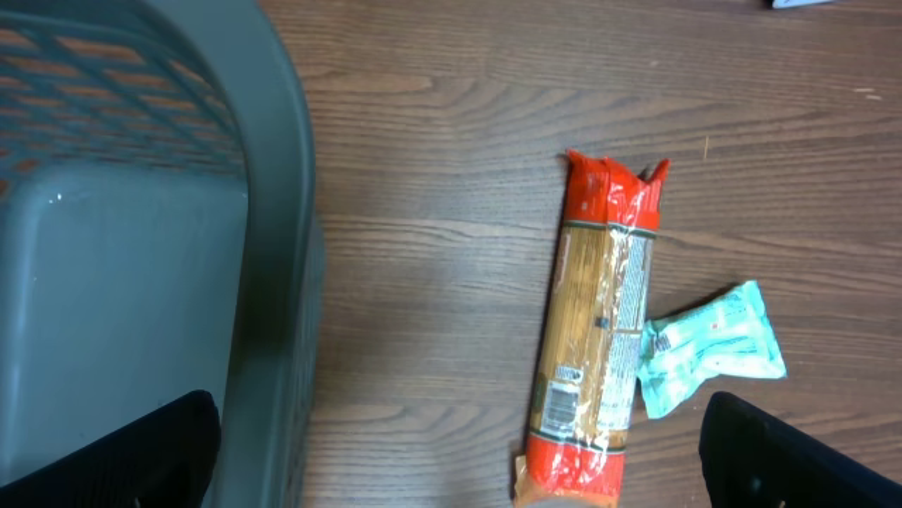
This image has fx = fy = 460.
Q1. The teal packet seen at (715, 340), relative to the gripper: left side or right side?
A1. right

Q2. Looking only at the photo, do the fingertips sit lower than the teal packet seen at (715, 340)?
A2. yes

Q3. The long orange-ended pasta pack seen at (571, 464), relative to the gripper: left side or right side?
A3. right

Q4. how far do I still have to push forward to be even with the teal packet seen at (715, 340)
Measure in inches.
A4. 9.7

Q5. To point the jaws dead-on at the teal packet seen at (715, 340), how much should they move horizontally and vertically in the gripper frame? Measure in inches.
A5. right: 8.8, then down: 6.4

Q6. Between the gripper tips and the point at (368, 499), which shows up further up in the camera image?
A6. the gripper tips

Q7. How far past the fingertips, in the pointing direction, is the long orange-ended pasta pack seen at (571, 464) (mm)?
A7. 192

